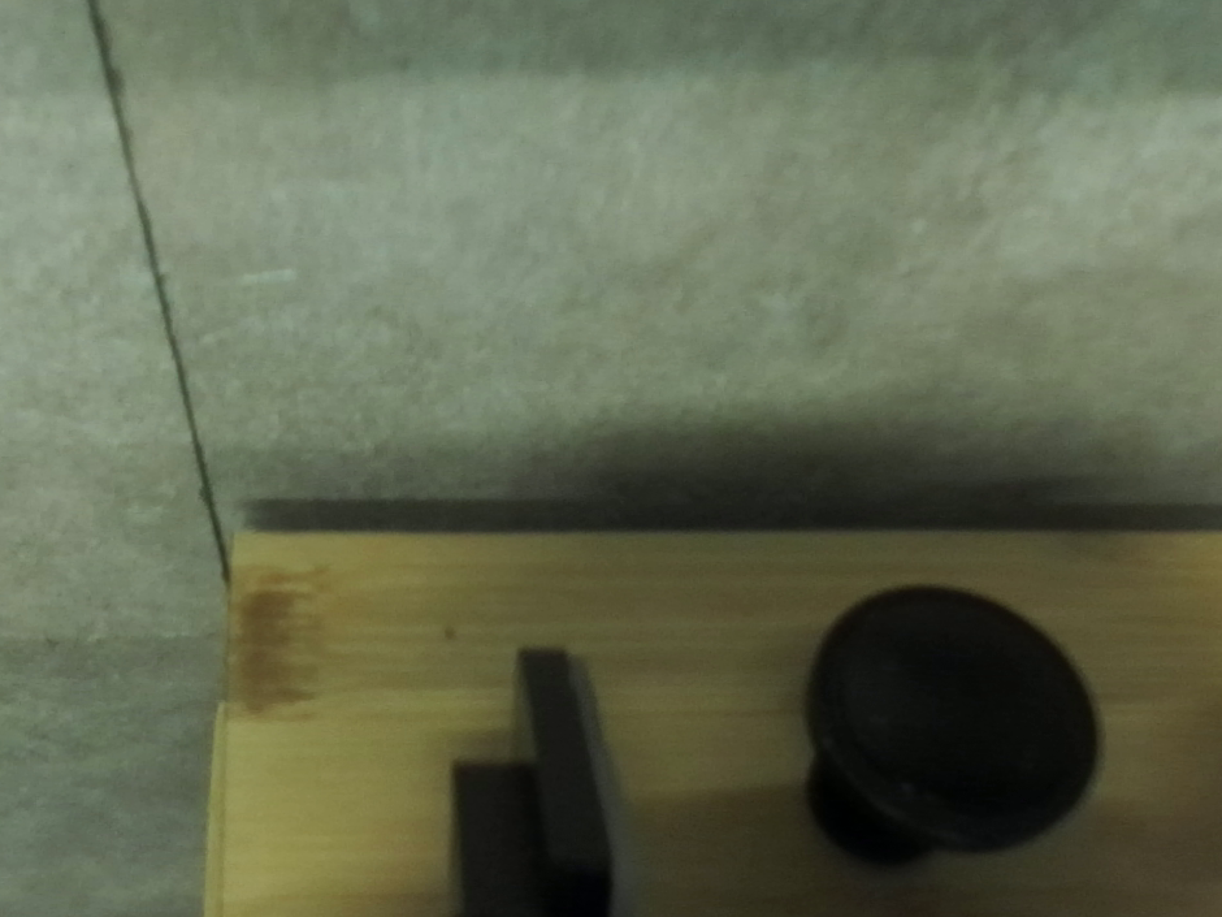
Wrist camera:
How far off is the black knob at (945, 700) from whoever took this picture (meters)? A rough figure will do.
Approx. 0.16 m

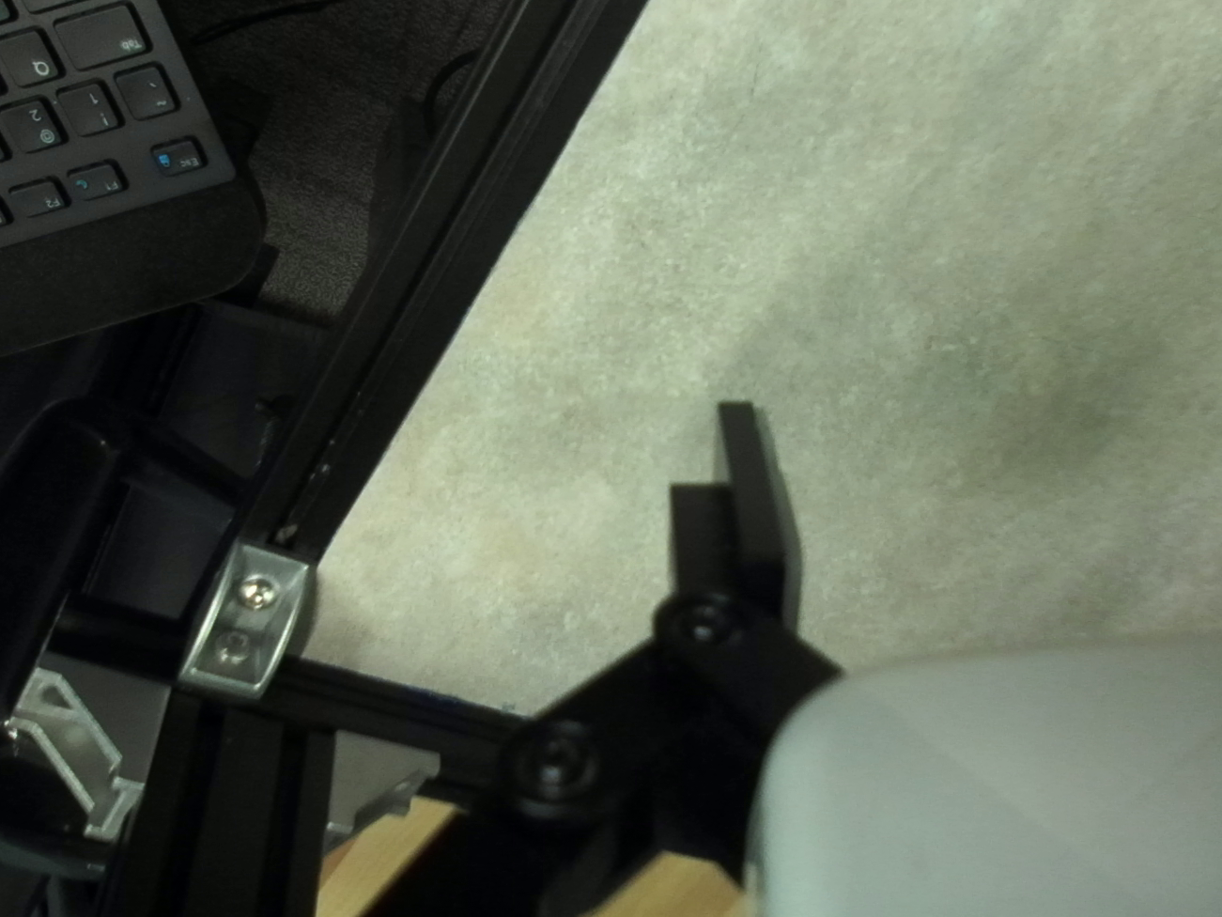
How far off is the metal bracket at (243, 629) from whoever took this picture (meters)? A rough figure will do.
Approx. 0.24 m

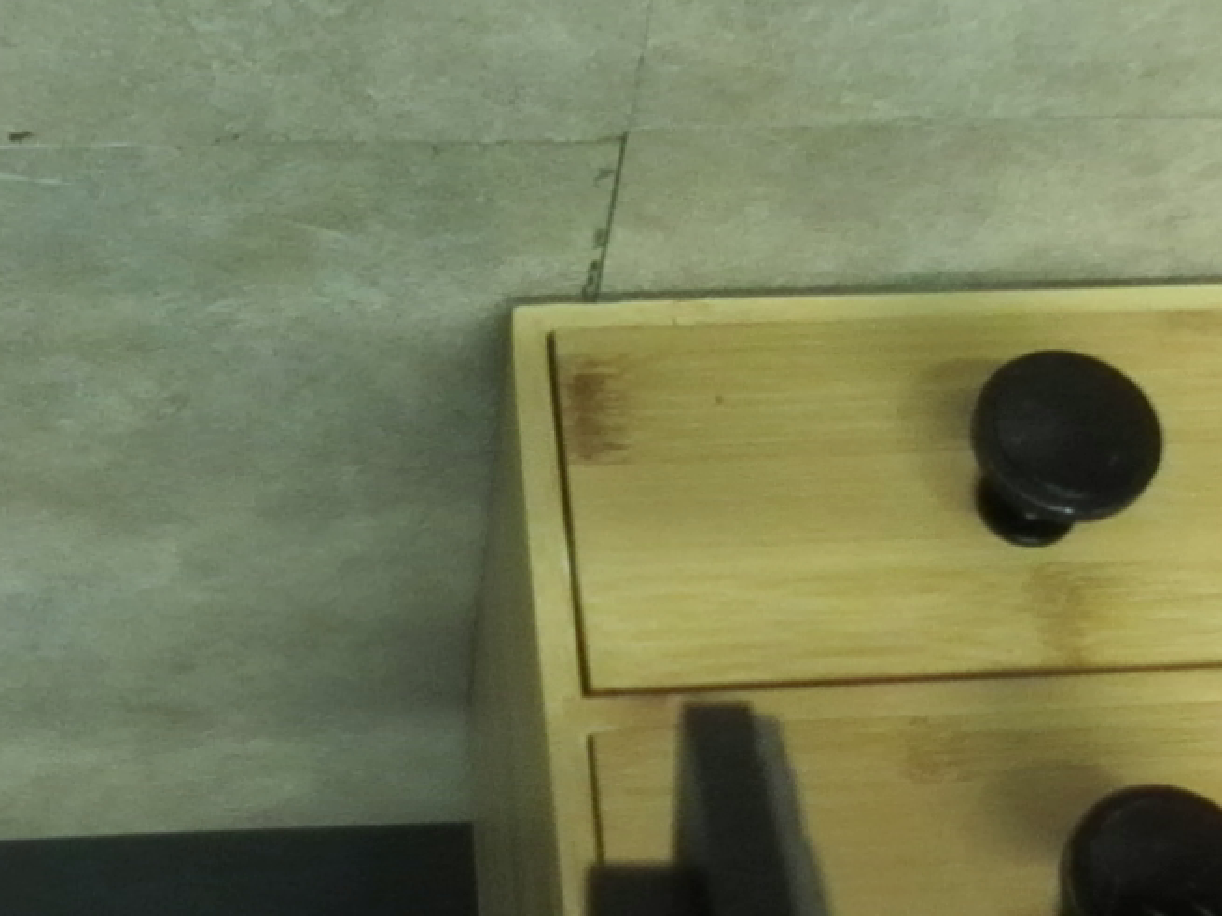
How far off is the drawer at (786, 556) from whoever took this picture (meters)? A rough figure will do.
Approx. 0.33 m

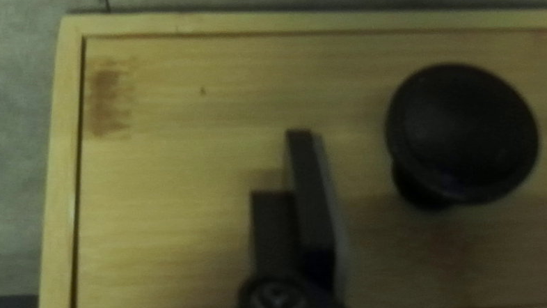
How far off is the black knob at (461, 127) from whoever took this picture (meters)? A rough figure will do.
Approx. 0.16 m

